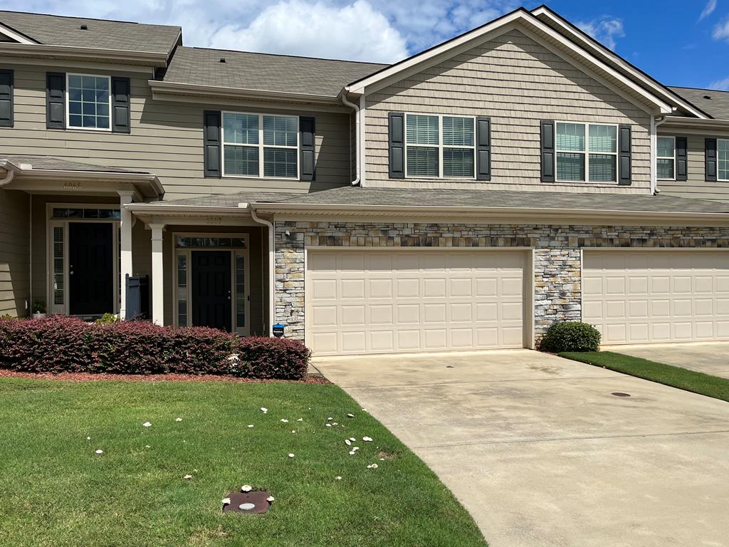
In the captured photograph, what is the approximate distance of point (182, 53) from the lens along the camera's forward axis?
15859 millimetres

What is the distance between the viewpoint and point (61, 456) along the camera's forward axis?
189 inches

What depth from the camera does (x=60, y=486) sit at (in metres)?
4.23

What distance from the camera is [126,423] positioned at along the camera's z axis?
19.1 feet

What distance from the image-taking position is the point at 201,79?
44.8 ft

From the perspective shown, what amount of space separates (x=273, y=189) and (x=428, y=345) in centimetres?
521

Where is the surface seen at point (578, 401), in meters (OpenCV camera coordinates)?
(2.91, 1.74, 7.79)

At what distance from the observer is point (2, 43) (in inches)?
479

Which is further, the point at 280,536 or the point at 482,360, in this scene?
the point at 482,360

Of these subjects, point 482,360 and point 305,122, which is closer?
point 482,360

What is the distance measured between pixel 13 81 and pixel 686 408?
14164 mm

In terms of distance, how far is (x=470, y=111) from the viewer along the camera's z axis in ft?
44.8

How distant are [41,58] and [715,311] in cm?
1635

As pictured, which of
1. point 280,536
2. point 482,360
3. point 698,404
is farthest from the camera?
point 482,360

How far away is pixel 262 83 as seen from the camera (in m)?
14.0

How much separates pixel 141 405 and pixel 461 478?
12.5 ft

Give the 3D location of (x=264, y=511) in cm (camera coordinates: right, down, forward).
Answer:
(-69, 165, 397)

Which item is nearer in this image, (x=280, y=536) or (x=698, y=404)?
(x=280, y=536)

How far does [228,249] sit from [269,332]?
3.02 metres

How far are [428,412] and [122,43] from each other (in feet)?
38.2

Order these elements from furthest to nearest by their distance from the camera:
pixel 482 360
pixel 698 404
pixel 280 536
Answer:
pixel 482 360 → pixel 698 404 → pixel 280 536

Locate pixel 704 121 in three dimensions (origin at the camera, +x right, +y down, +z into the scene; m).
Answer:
(9.39, -4.20, 15.84)

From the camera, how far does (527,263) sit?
12555 millimetres
